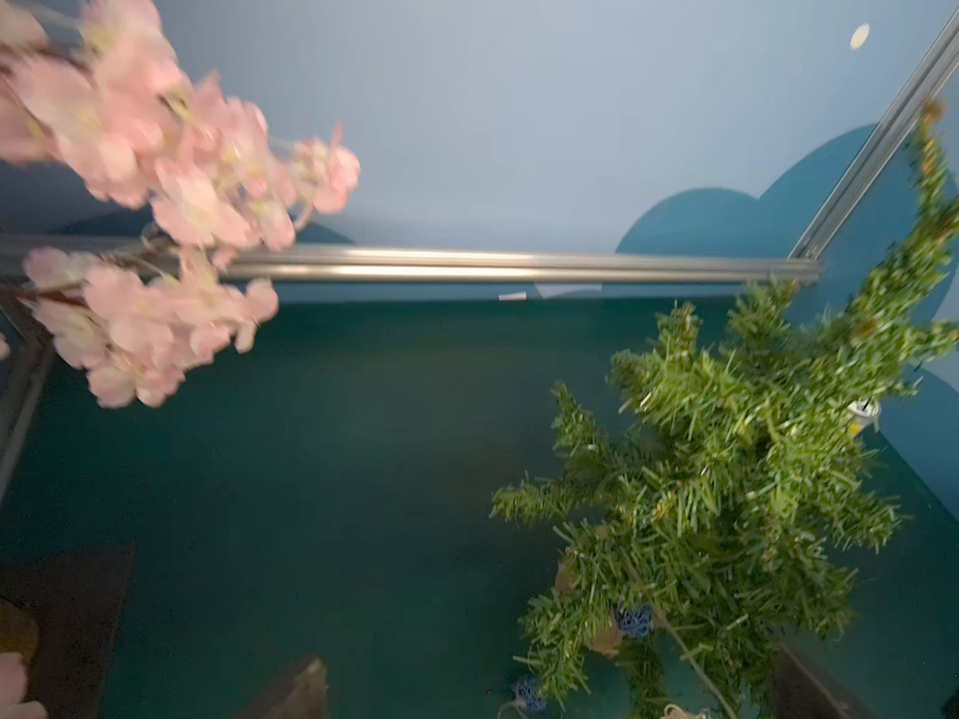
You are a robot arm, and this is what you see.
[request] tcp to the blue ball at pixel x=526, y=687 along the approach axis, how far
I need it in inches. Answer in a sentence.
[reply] To be level with the blue ball at pixel x=526, y=687, the gripper must still advance 7.2 in.
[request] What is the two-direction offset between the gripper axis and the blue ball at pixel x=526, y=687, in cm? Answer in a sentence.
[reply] The in-plane displacement from the gripper axis to the blue ball at pixel x=526, y=687 amounts to 1.8 cm to the left and 30.0 cm down.
